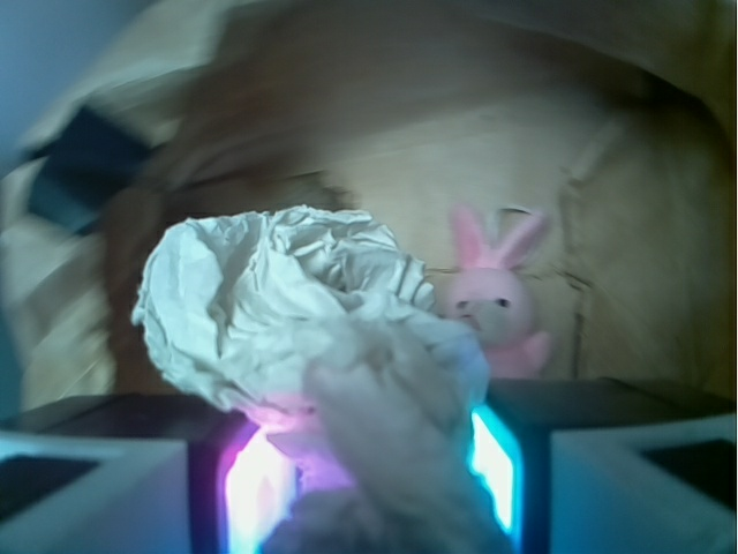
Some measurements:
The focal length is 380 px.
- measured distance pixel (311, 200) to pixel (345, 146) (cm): 4
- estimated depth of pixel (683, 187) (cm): 16
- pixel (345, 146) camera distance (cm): 19
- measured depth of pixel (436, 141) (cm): 18
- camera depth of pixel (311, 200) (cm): 17
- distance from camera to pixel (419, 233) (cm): 18
